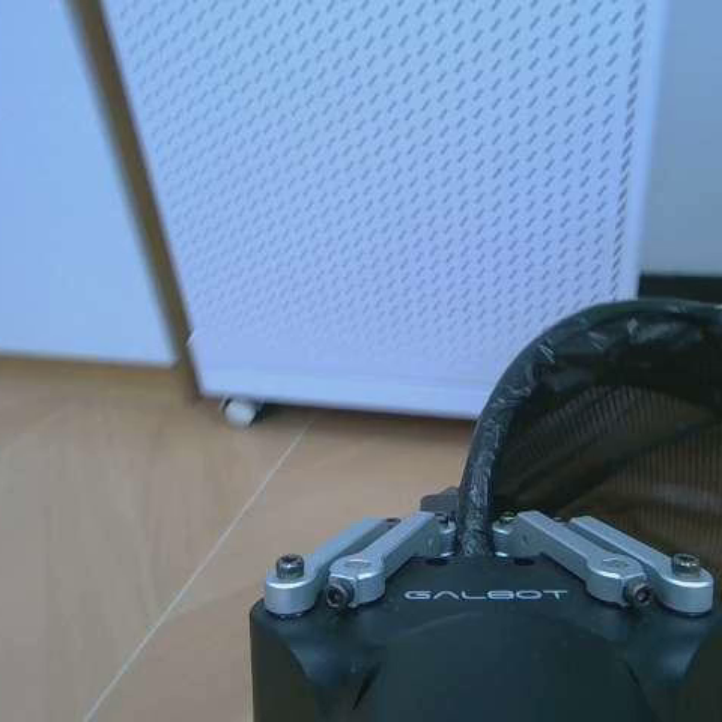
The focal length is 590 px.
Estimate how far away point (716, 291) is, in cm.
109.7
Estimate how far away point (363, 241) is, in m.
0.649
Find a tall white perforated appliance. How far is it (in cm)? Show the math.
Pixel: (405, 181)
Edge pixels: (163, 208), (626, 208)
Span in pixels = 626 − 163 = 463 px
Real span ≈ 51.9 cm
Depth = focal length × real span / span in pixels = 590 × 51.9 / 463 = 66.1 cm
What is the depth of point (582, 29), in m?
0.505
